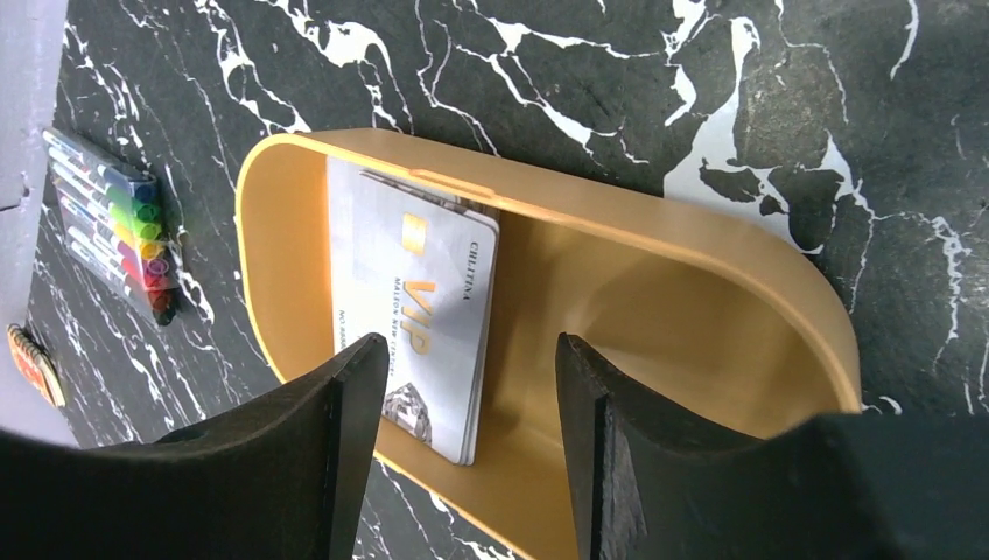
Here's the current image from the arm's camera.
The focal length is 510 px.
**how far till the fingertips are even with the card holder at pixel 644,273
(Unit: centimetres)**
0.9

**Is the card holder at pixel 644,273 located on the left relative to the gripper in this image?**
No.

